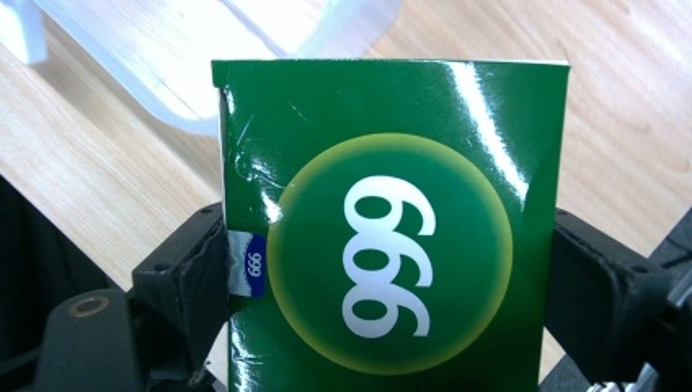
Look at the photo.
[request] Depth to the point at 164,66, please.
[reply] 26.0 centimetres
[request] Depth to the point at 245,146, please.
[reply] 7.7 centimetres
[request] Depth to the green carton at pixel 392,227, please.
[reply] 7.8 centimetres
